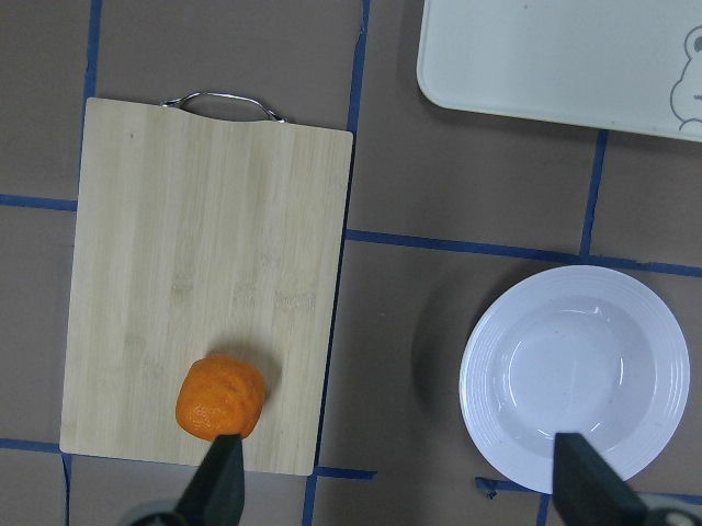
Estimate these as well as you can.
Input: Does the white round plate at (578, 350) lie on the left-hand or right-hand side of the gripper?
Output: For the white round plate, it's right.
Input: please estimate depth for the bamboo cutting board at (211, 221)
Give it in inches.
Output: Estimated at 18.5in.
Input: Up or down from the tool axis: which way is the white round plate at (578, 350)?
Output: Shift down.
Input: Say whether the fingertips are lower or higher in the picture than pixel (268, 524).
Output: In the picture, the fingertips appear higher than pixel (268, 524).
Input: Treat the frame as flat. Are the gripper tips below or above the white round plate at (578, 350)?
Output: In the frame, the gripper tips are below the white round plate at (578, 350).
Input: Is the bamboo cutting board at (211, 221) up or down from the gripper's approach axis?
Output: It's up.
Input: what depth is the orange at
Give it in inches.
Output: 16.8in.
